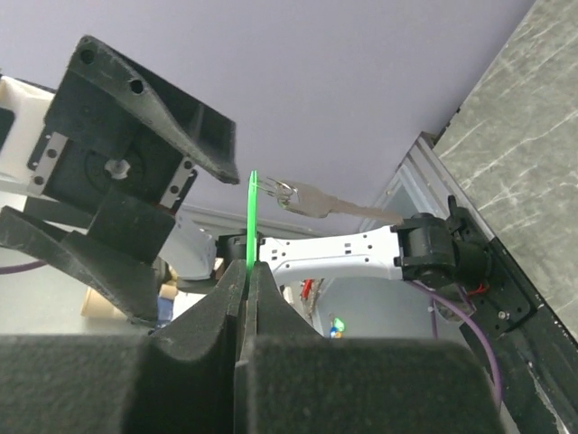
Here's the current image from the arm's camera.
What is the Euclidean distance between the point at (x=542, y=36) and the point at (x=454, y=224), in m? A rough figure will do. Number only.
Answer:
0.29
Check which of the point at (x=350, y=327) and the point at (x=542, y=36) is farther from the camera.
Answer:
point at (x=350, y=327)
At what distance from the camera does the point at (x=378, y=291) appear, in m? A rough figure will do. Number only.
Answer:
0.81
